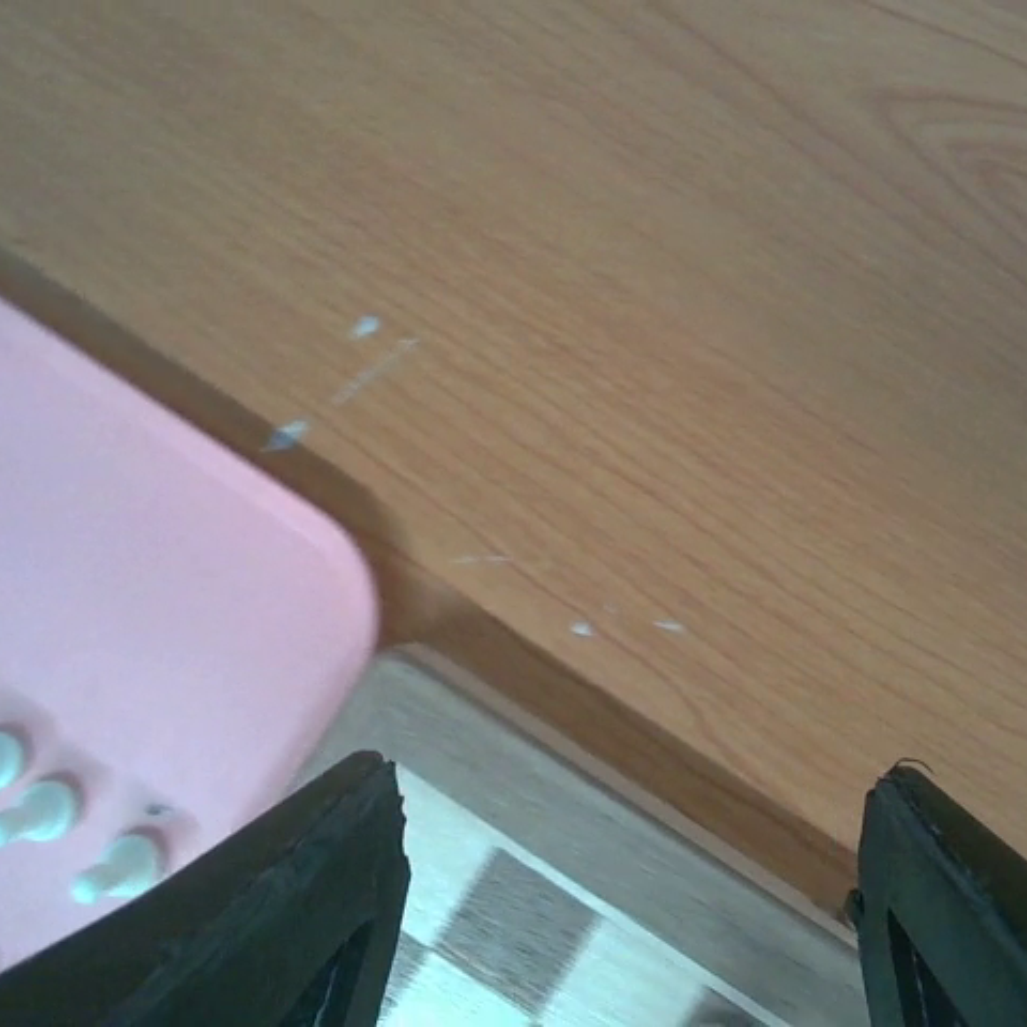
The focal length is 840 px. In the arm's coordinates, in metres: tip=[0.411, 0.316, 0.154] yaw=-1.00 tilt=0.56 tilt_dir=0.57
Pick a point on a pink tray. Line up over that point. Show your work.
Pink tray: at (157, 615)
Going straight down, the gripper lands at: (644, 687)
Offset right in the picture ≈ -0.137 m
Offset up in the picture ≈ 0.019 m
Picture right, in the arm's axes = (cos(yaw), sin(yaw)) = (cos(-1.00), sin(-1.00)) = (0.540, -0.841)
Picture up, in the arm's axes = (-sin(yaw), cos(yaw)) = (0.841, 0.540)
Move = offset right * picture right + offset up * picture up = -0.137 * (0.540, -0.841) + 0.019 * (0.841, 0.540) = (-0.058, 0.125) m
Target = tip + move = (0.411, 0.316) + (-0.058, 0.125) = (0.353, 0.441) m
Distance to move = sqrt((-0.058)^2 + 0.125^2) = 0.138 m
Lined up to begin with (within 0.02 m)? 0.138 >= 0.02, so no
